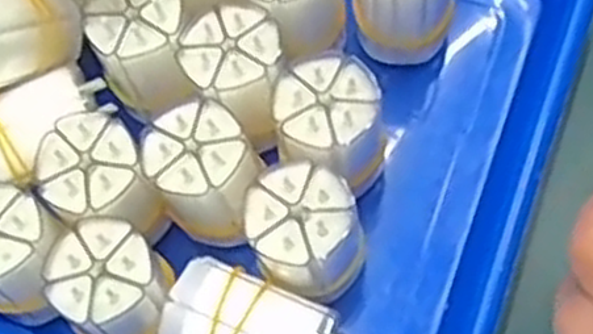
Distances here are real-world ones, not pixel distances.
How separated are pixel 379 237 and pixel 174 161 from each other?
0.315 feet

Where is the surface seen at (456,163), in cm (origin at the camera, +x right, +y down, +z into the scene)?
(6.6, -0.1, 39.8)

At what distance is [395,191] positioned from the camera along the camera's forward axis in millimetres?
402

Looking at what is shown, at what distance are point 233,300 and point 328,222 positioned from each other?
0.047m

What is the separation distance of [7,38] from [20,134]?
0.037 meters

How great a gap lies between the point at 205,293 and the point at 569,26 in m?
0.186

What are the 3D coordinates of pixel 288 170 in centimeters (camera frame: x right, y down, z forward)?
(-0.3, 0.1, 34.0)

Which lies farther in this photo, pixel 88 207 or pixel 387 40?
pixel 387 40

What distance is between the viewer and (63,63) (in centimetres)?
39.6

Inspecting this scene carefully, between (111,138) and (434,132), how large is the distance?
0.136 meters

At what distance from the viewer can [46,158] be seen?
1.158ft

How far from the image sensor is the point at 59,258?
13.24 inches

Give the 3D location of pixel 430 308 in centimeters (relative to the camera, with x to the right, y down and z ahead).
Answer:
(5.3, 5.6, 37.6)

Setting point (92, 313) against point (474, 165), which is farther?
point (474, 165)

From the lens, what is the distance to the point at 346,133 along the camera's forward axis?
344mm

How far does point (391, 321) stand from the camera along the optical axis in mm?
376

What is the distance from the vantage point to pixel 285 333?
346 mm

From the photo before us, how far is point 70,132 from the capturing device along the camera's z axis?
13.97 inches

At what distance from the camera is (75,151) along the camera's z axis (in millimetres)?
352

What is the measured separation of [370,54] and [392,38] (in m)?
0.023

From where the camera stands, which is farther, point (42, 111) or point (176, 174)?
point (42, 111)
